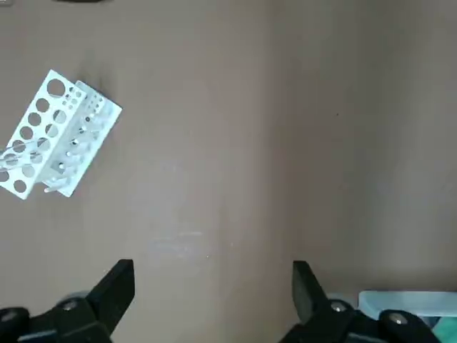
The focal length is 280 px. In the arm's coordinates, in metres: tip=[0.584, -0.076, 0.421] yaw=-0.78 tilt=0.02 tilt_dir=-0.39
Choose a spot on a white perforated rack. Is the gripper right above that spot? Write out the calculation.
White perforated rack: pixel (67, 121)
Spot straight below the gripper: (225, 175)
Error right in the picture: about -0.263 m
Error up in the picture: about 0.105 m
Picture right, in the arm's axes = (cos(yaw), sin(yaw)) = (cos(-0.78), sin(-0.78)) = (0.711, -0.703)
Picture up, in the arm's axes = (-sin(yaw), cos(yaw)) = (0.703, 0.711)
Move = error right * picture right + error up * picture up = -0.263 * (0.711, -0.703) + 0.105 * (0.703, 0.711) = (-0.113, 0.260) m
New position = tip + move = (0.584, -0.076) + (-0.113, 0.260) = (0.471, 0.184) m
Distance to move = sqrt((-0.113)^2 + 0.260^2) = 0.283 m
Lined up (within 0.02 m)? 0.283 >= 0.02, so no
